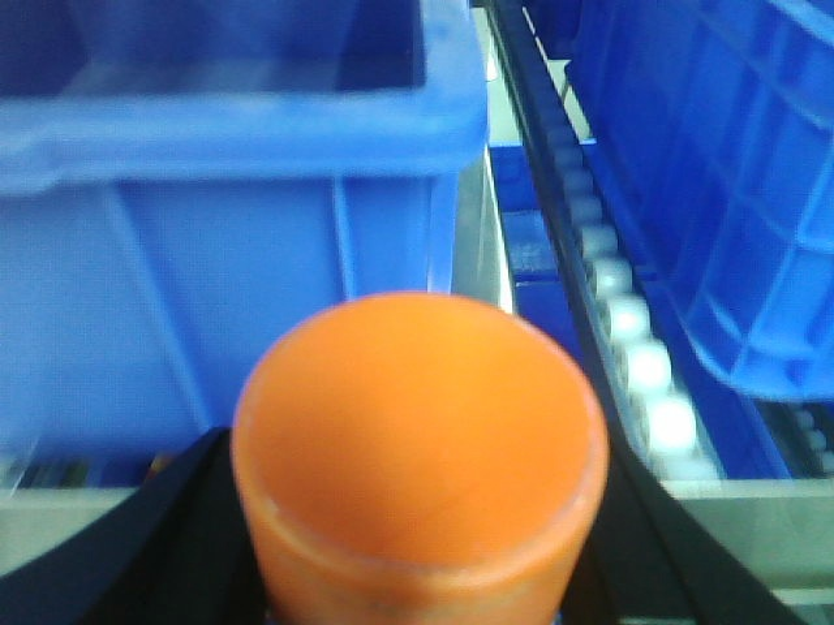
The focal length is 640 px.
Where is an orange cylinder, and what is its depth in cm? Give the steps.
Pixel: (417, 431)
Opposite edges: (231, 458), (607, 458)
Apparent size = 607 - 231 = 376 px
Actual size ≈ 4.4 cm
Depth = focal length · actual size / apparent size = 640 · 4.4 / 376 = 7.5 cm
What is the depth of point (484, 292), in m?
0.345
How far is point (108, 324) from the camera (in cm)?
22.1
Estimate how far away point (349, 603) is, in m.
0.067
